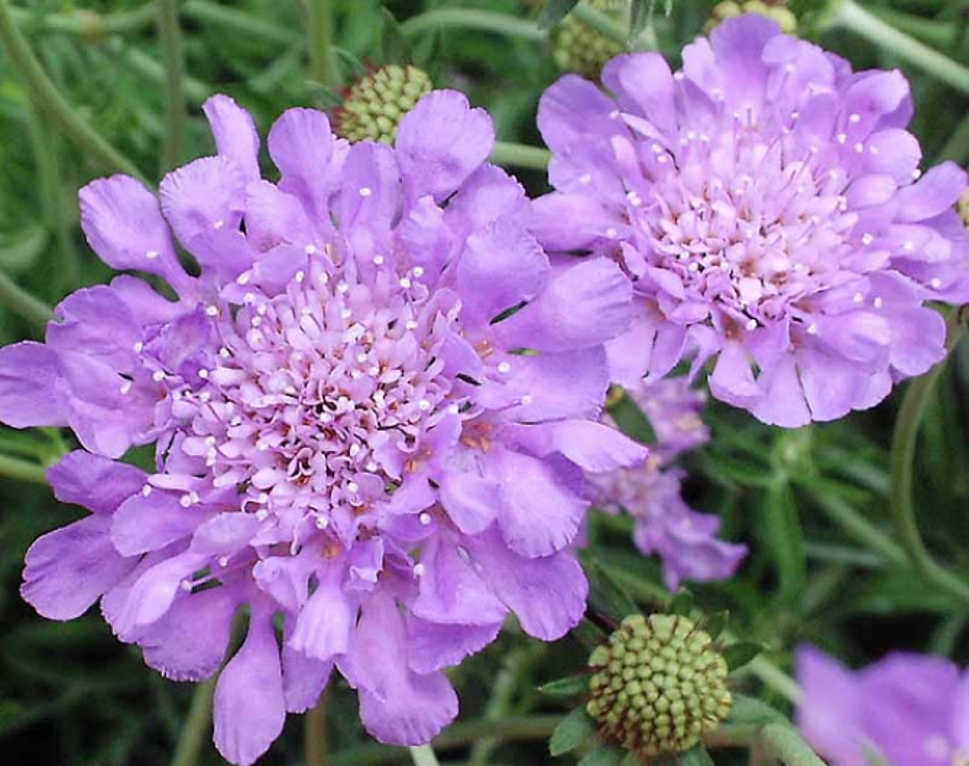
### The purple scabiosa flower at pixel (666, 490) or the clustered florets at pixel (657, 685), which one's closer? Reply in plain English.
the clustered florets

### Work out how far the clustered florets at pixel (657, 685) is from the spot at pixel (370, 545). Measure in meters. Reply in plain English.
approx 0.039 m

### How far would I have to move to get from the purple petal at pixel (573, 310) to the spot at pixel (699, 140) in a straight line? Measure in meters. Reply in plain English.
Estimated: 0.031 m.

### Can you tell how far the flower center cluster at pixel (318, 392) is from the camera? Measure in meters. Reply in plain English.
I'd estimate 0.237 m.

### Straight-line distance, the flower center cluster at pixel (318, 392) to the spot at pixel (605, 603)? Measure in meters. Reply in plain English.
~0.043 m

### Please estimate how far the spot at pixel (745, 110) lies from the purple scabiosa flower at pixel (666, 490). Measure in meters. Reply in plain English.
I get 0.062 m.

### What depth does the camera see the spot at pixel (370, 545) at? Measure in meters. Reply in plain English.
Close to 0.229 m.

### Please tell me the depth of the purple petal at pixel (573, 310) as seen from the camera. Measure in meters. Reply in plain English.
I'd estimate 0.232 m.

